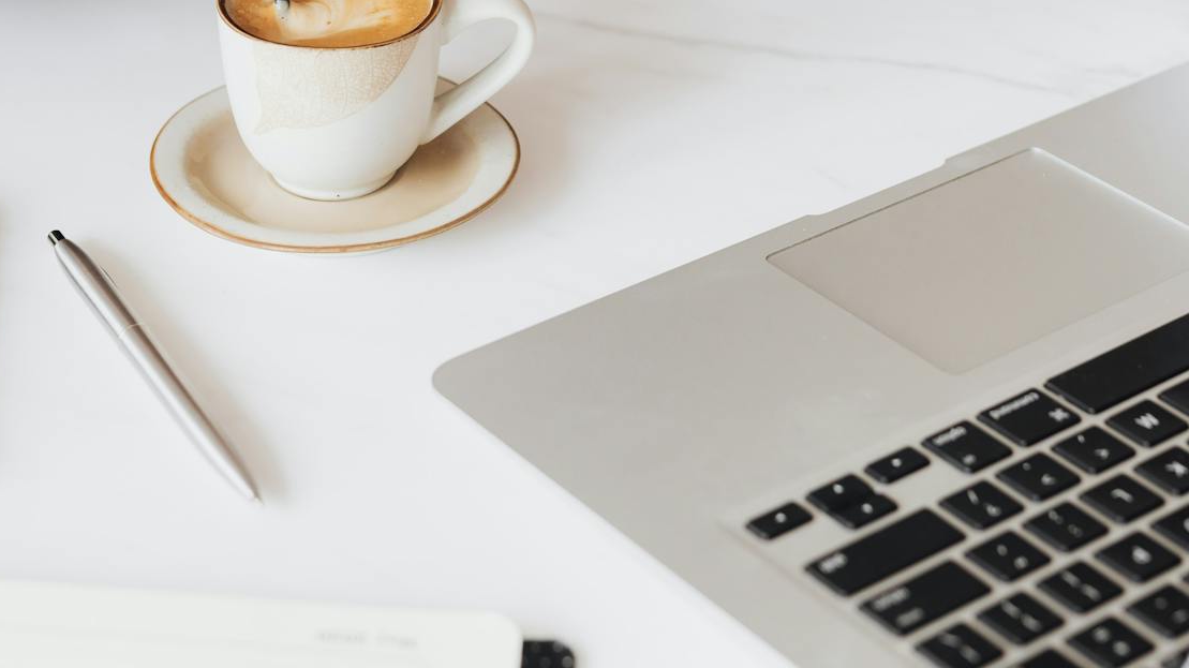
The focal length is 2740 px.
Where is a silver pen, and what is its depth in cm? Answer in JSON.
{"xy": [148, 360], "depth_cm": 80.2}
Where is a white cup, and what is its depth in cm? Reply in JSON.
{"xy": [358, 92], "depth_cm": 84.4}
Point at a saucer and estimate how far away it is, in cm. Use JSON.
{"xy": [325, 228], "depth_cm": 86.3}
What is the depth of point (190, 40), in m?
0.99
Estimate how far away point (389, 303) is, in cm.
83.8
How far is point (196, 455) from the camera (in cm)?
77.6
